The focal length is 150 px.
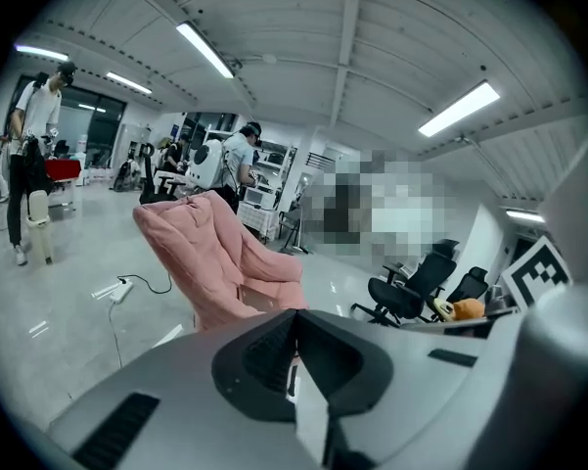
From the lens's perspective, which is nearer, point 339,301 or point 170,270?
point 170,270

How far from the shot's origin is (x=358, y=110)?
6.668ft

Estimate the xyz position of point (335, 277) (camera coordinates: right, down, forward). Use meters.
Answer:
(0.660, 0.682, 2.273)

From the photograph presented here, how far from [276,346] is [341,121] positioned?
364.3 centimetres

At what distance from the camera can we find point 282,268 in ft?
2.80

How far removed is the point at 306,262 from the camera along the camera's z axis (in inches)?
97.84

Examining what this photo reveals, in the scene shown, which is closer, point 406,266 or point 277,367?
point 277,367

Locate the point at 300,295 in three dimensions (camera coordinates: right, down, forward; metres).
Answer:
(0.042, 0.359, 0.840)

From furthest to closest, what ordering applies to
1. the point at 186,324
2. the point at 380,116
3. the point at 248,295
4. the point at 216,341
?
the point at 380,116 > the point at 186,324 > the point at 248,295 > the point at 216,341

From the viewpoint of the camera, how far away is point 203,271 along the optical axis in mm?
263

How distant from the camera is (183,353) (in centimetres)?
4.6

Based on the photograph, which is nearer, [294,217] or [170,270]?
[170,270]

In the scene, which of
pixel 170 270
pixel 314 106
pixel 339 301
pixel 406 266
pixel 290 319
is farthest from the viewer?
pixel 406 266

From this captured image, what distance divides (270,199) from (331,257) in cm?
184.0

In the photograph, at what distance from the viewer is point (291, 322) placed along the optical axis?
0.09m

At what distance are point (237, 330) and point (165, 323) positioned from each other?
1109 millimetres

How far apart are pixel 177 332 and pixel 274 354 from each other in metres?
1.06

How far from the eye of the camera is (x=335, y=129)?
267.8 centimetres

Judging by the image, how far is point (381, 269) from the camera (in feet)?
10.52

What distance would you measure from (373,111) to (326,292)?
295.5 cm

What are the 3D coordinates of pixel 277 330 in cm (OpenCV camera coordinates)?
(-1.0, 5.8, 8.0)

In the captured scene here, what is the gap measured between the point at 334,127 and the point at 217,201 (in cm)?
312.5

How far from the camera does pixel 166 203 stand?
1.101 ft
